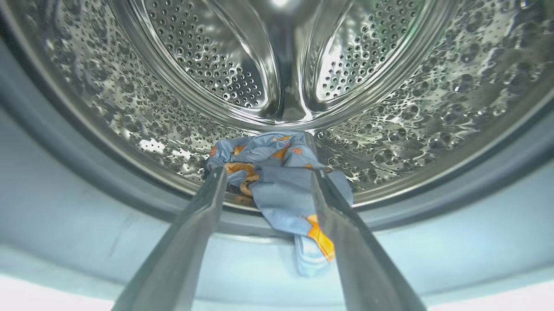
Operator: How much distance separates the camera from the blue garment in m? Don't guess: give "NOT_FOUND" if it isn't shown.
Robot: Its depth is about 0.176 m.
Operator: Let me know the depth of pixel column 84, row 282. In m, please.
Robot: About 0.114 m from the camera.
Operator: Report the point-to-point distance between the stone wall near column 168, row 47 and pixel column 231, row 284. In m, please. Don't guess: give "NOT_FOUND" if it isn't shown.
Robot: NOT_FOUND
